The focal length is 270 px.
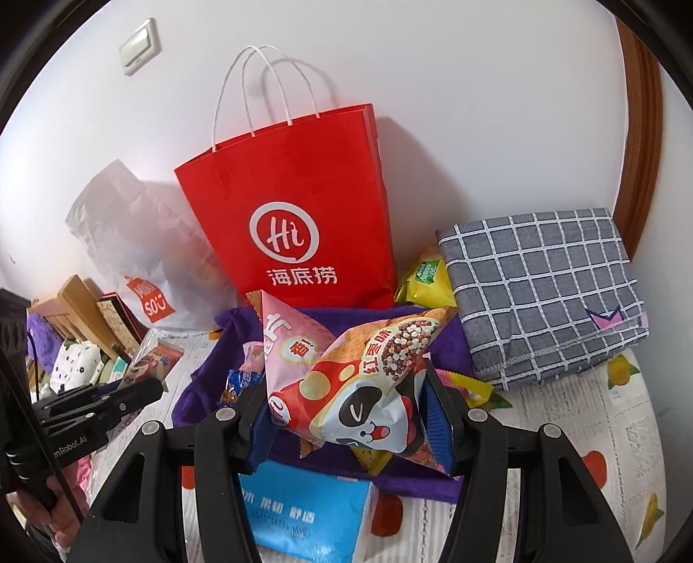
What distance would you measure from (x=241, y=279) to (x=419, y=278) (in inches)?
9.68

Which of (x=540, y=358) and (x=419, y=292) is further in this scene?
(x=419, y=292)

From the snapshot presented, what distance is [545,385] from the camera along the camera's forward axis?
24.7cm

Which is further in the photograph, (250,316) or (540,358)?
(250,316)

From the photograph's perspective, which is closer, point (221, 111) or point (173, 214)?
point (221, 111)

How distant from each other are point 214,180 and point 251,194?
4.9 cm

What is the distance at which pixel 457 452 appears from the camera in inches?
2.48

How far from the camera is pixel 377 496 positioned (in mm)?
201

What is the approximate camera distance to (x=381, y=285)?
0.33 m

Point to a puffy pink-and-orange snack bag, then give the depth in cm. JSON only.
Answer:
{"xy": [359, 381], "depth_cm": 7.6}

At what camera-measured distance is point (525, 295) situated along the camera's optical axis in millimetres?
292

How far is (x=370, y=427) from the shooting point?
0.08 m

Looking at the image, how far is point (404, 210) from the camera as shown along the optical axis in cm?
37.8

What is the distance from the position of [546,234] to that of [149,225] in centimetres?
56.0

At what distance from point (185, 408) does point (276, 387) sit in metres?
0.29

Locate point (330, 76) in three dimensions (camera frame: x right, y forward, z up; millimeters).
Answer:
(-28, 250, 274)

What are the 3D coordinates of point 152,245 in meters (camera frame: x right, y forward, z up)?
(-0.271, 0.283, 0.067)

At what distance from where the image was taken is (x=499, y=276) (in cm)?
31.0
